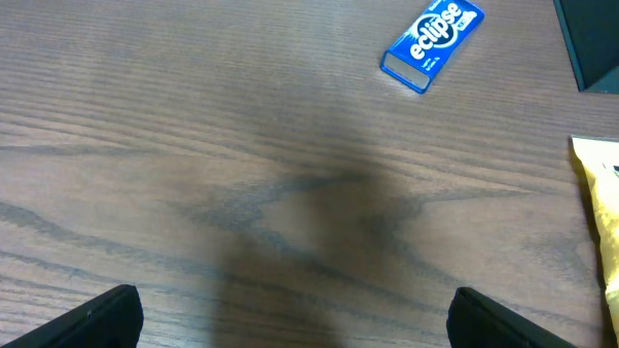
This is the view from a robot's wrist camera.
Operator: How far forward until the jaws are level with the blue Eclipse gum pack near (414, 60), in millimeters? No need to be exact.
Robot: 170 millimetres
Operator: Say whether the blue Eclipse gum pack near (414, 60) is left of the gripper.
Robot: No
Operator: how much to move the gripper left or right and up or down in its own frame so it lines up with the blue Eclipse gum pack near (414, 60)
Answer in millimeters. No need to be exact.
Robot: Right by 83 millimetres; up by 50 millimetres
